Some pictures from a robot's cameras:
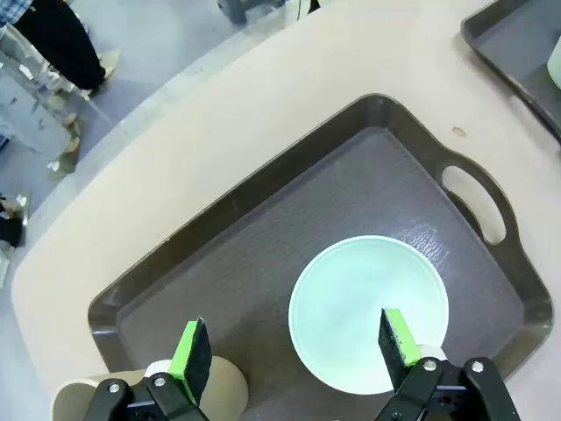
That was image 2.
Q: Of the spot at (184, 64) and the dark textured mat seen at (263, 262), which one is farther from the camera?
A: spot at (184, 64)
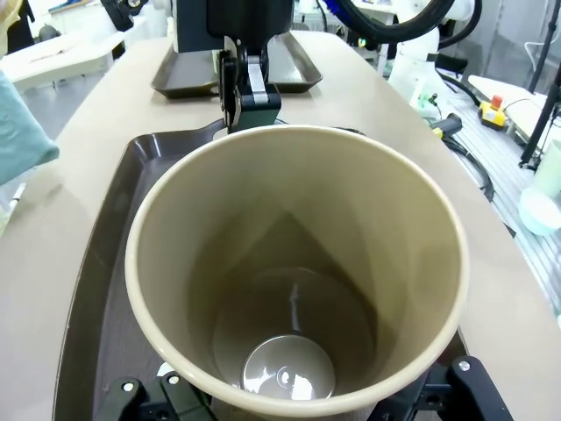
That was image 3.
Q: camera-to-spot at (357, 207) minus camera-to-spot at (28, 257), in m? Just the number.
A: -0.120
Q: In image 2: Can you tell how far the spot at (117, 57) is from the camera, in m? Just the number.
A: 1.711
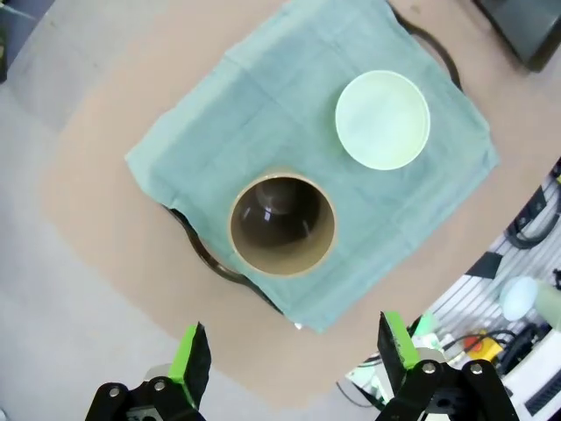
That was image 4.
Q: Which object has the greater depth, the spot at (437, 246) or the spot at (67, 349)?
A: spot at (67, 349)
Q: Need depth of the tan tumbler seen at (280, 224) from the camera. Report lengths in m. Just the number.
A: 0.394
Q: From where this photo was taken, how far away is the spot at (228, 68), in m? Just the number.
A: 0.355
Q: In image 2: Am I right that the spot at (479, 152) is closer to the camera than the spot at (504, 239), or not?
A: no
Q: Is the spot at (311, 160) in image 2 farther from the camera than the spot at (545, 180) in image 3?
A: no
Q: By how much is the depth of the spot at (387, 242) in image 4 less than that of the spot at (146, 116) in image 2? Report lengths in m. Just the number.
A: 1.101
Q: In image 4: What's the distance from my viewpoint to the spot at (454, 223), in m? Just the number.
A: 0.428
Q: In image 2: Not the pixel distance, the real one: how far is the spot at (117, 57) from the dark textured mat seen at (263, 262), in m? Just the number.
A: 2.069
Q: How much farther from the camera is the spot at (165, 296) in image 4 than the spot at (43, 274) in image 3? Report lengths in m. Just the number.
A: 0.204
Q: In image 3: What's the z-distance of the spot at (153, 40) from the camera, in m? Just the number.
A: 0.753
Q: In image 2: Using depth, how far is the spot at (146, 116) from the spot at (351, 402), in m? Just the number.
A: 1.627
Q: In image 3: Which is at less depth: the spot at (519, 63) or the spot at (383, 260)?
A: spot at (383, 260)
